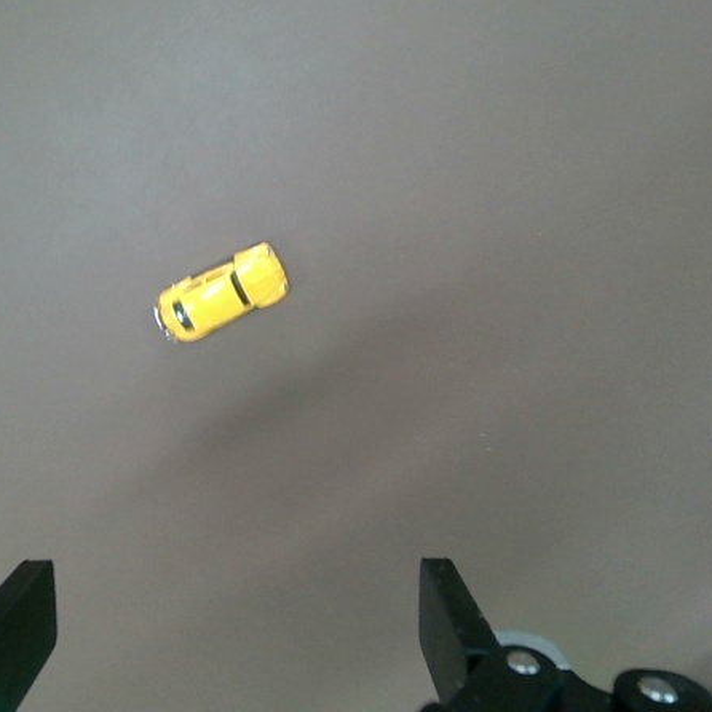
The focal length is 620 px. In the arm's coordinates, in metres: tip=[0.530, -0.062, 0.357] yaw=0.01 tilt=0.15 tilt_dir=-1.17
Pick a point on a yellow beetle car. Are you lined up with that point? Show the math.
Yellow beetle car: pixel (214, 297)
Going straight down, the gripper lands at: (239, 316)
Error right in the picture ≈ -0.019 m
Error up in the picture ≈ 0.017 m
Picture right, in the arm's axes = (cos(yaw), sin(yaw)) = (cos(0.01), sin(0.01)) = (1.000, 0.010)
Picture up, in the arm's axes = (-sin(yaw), cos(yaw)) = (-0.010, 1.000)
Move = error right × picture right + error up × picture up = -0.019 × (1.000, 0.010) + 0.017 × (-0.010, 1.000) = (-0.019, 0.017) m
New position = tip + move = (0.530, -0.062) + (-0.019, 0.017) = (0.511, -0.045) m
Length of the move = √((-0.019)² + 0.017²) = 0.025 m
Lined up (within 0.02 m)? 0.025 ≥ 0.02, so no
